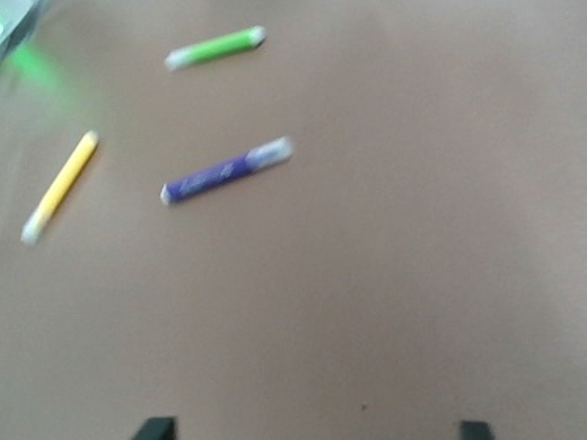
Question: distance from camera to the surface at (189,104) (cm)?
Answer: 64.8

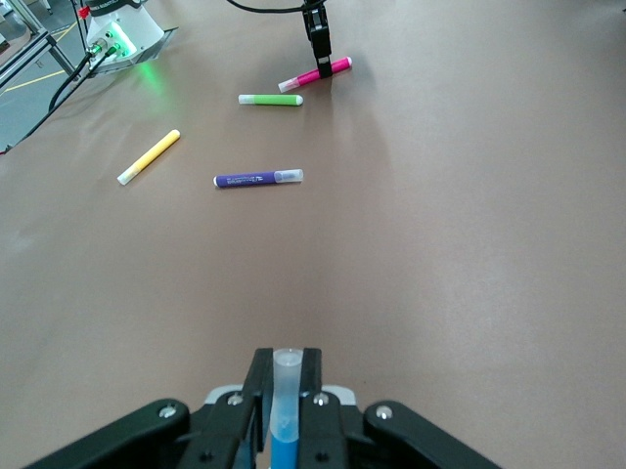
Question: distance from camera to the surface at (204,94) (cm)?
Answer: 74.5

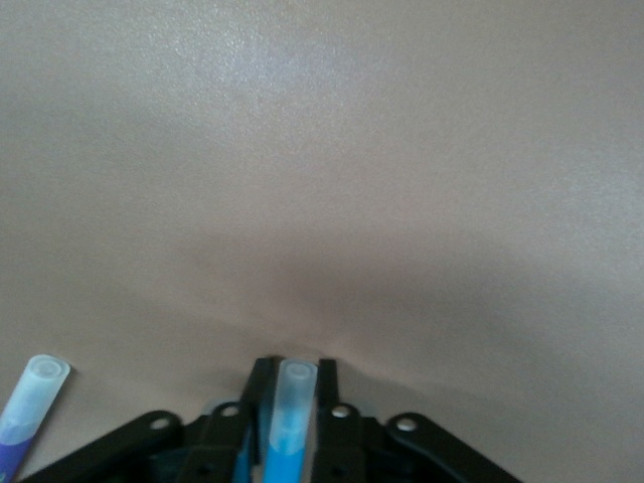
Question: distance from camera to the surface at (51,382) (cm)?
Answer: 16.3

